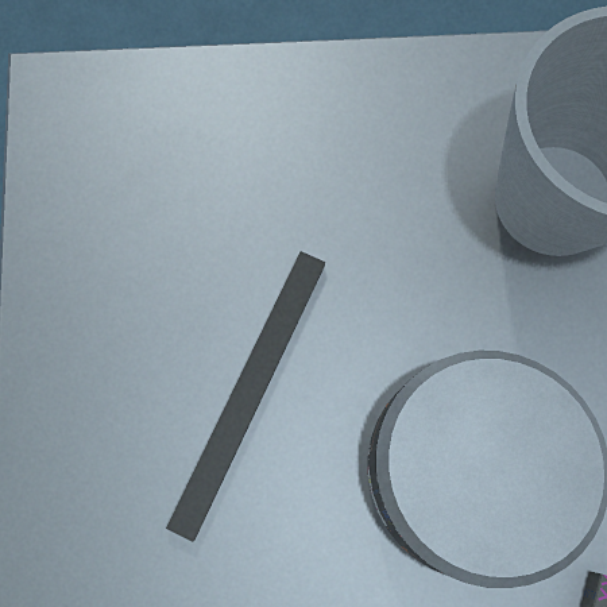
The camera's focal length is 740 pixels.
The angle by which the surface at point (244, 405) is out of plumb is 90 deg.
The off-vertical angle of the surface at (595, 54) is 10 deg.
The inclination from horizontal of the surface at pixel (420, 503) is 0 deg.
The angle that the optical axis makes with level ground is 74 deg.
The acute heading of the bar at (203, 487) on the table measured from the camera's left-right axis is 65 deg.
